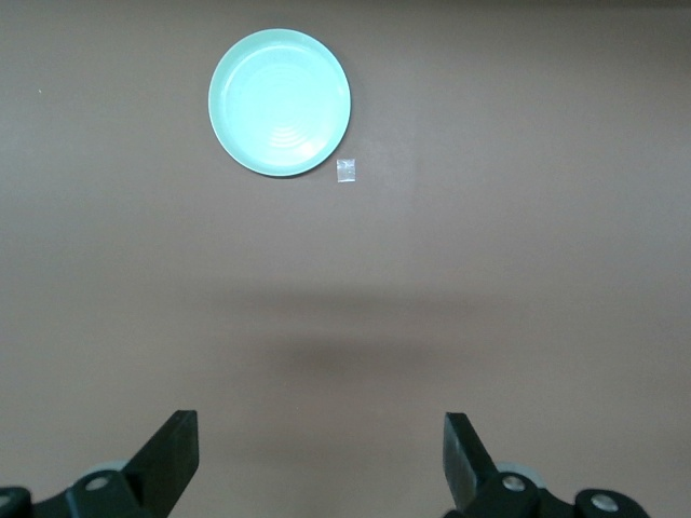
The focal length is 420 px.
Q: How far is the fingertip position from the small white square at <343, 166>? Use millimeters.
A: 441 millimeters.
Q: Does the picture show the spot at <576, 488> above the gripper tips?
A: No.
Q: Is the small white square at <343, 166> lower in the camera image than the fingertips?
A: No.
